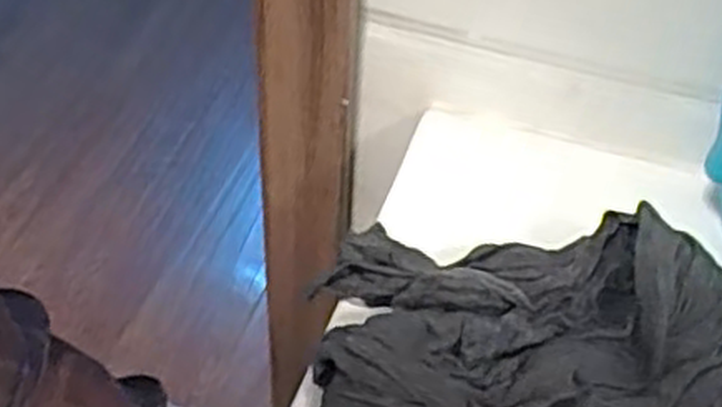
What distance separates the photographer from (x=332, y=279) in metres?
0.48

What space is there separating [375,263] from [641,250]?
12.5cm

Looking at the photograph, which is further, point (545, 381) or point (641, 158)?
point (641, 158)

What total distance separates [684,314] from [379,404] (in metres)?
0.14

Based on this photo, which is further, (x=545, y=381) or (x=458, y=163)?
(x=458, y=163)

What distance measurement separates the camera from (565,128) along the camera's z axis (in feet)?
1.86

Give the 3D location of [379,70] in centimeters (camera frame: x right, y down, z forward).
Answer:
(1.1, -8.0, 58.1)

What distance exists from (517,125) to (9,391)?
0.41 metres

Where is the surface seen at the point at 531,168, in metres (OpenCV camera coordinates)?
(0.103, -0.021, 0.588)

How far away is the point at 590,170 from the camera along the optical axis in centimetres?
57.8

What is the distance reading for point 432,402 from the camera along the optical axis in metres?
0.43

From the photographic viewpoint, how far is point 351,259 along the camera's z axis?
0.48 meters

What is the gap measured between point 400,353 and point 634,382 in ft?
0.35

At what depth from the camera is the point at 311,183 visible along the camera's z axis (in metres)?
0.64

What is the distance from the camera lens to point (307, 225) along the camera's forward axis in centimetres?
67.2

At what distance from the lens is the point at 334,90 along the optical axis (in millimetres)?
582

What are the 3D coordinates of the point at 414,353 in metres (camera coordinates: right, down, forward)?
(0.024, 0.067, 0.431)

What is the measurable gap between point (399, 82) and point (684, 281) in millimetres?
212

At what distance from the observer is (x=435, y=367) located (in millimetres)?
431

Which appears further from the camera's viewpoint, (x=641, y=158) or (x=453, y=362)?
(x=641, y=158)

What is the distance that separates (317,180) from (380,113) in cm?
6.8
